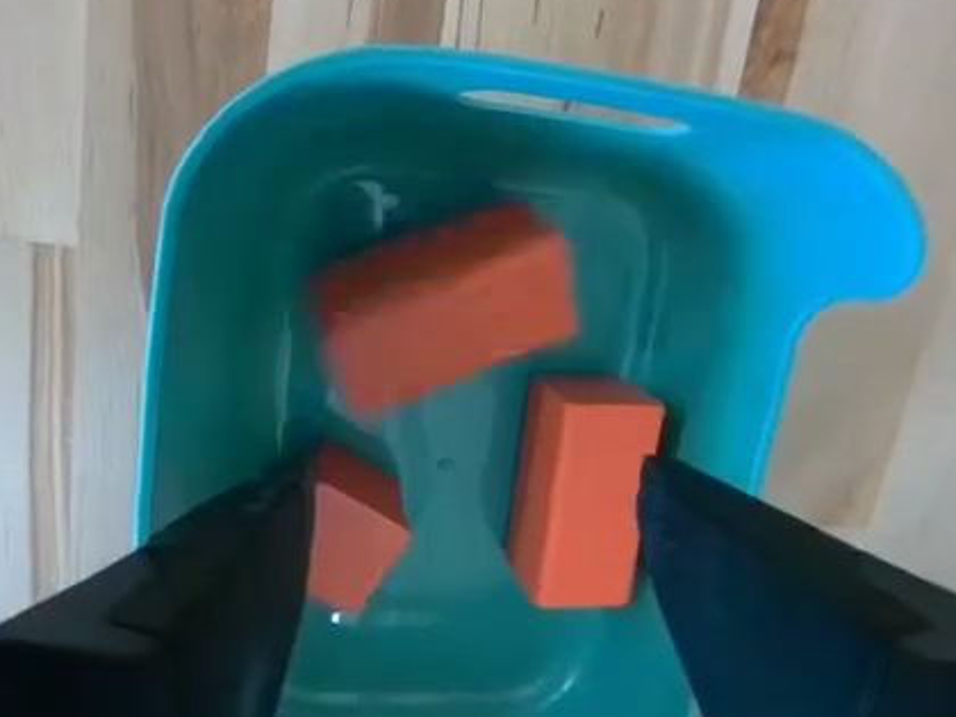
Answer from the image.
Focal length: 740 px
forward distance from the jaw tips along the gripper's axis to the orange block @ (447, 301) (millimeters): 70
